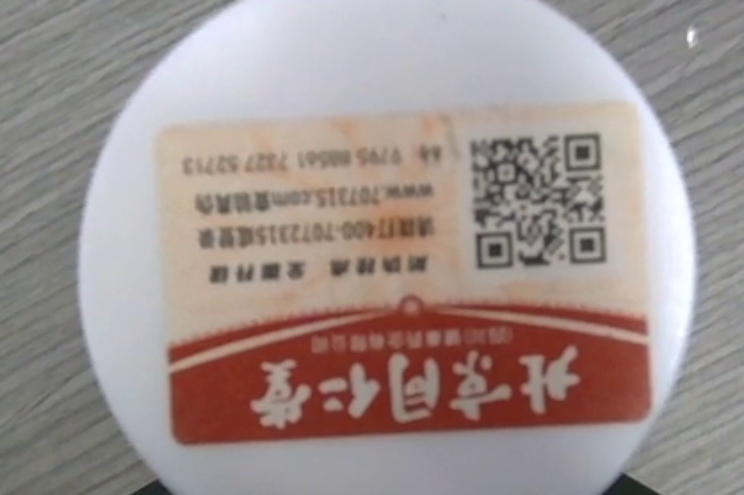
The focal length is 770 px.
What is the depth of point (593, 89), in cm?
7.2
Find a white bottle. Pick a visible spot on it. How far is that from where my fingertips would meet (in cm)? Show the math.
Where the fingertips would meet: at (401, 419), depth ≈ 14.9 cm
White bottle: at (388, 248), depth ≈ 7.1 cm
Forward = object depth − fingertip depth = 7.1 − 14.9 = -7.8 cm
Right of the fingertips ≈ 0.0 cm
Down from the fingertips ≈ -2.5 cm
Straight-line distance = √(forward² + right² + down²) = √((-7.8)² + 0.0² + (-2.5)²) = 8.2 cm
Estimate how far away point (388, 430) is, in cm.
7.1
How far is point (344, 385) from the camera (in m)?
0.07
